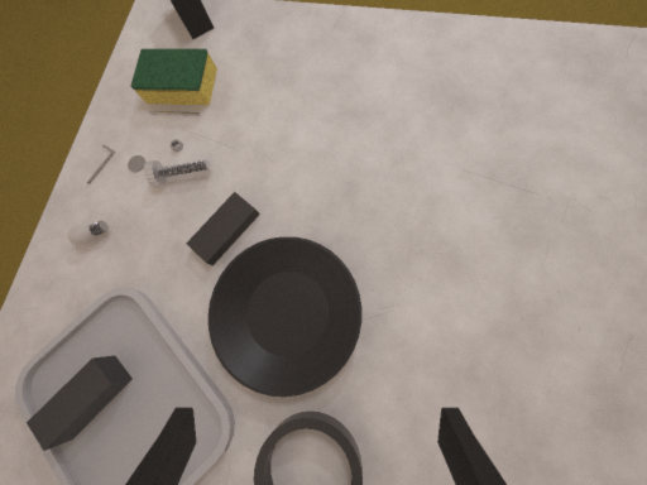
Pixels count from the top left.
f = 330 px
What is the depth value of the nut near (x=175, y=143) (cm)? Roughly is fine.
40 cm
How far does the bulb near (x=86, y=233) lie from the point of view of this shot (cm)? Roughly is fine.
37 cm
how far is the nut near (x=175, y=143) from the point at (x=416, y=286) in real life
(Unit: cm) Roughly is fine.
33 cm
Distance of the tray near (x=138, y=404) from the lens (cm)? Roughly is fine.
33 cm
